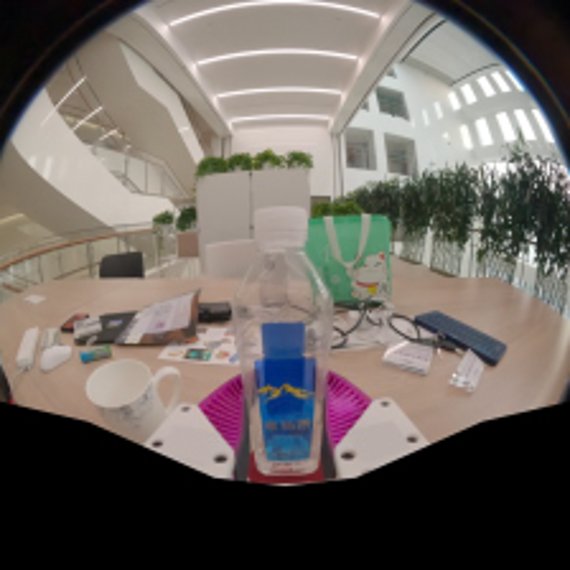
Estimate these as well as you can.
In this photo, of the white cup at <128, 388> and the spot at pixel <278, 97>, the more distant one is the spot at pixel <278, 97>.
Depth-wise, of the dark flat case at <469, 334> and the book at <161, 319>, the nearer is the dark flat case.
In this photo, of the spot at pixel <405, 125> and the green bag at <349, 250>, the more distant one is the spot at pixel <405, 125>.
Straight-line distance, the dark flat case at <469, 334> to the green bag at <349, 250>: 0.40 meters.
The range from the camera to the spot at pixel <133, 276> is 1.35 meters.
